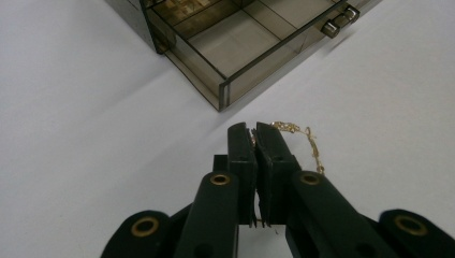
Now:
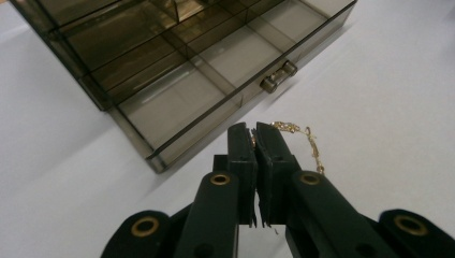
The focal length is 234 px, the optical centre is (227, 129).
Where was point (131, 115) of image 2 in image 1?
[187, 58]
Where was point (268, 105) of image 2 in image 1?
[327, 53]
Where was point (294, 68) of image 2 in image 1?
[356, 13]
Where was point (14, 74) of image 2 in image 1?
[69, 20]
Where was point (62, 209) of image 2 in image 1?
[127, 142]
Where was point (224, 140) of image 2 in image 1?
[284, 84]
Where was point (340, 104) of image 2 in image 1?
[403, 54]
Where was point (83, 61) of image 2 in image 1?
out of view
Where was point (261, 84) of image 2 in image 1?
[322, 29]
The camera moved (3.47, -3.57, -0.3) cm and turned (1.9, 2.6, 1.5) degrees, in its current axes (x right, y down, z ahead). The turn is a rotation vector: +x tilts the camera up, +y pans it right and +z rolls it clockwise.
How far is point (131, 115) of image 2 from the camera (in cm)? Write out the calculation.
Same point in image 1: (187, 58)
Lens distortion: small
Without the rotation = (187, 58) rotated by (-1.9, -2.6, -1.5) degrees = (175, 67)
Disparity in y = 67 − 115 = -48 px
Pixels from centre = 67 − 129 = -62 px
Depth = (focal length × move down − pixels from centre × move ahead) / disparity = (234 × (-3.57) − (-62) × (-0.3)) / (-48) = (-835.38 − 18.6) / (-48) = -853.98 / (-48) = 17.8 cm
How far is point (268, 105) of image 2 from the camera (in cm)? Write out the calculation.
Same point in image 1: (327, 53)
Lens distortion: small
Without the rotation = (327, 53) rotated by (-1.9, -2.6, -1.5) degrees = (312, 60)
Disparity in y = 60 − 105 = -45 px
Pixels from centre = 60 − 129 = -69 px
Depth = (focal length × move down − pixels from centre × move ahead) / disparity = (234 × (-3.57) − (-69) × (-0.3)) / (-45) = (-835.38 − 20.7) / (-45) = -856.08 / (-45) = 19.0 cm
